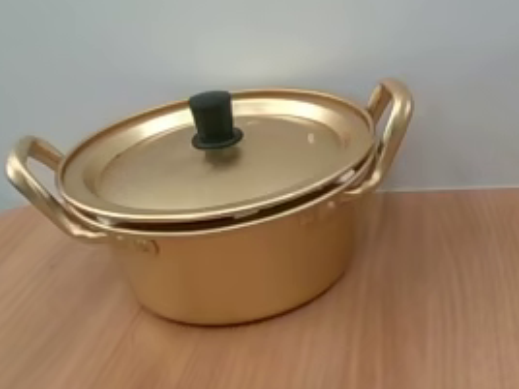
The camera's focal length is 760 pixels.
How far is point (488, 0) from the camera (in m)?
0.436
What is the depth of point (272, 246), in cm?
36.0
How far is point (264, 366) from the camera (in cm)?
35.8
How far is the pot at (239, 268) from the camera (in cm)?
39.3
